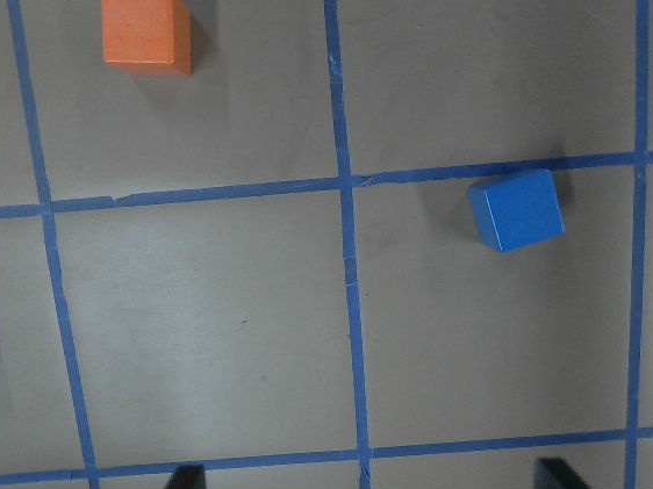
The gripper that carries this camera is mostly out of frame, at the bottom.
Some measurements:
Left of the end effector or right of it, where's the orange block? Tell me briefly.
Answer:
Left for the orange block.
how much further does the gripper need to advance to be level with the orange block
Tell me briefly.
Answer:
Around 22.6 cm forward.
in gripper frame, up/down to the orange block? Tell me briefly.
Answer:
20.4 cm up.
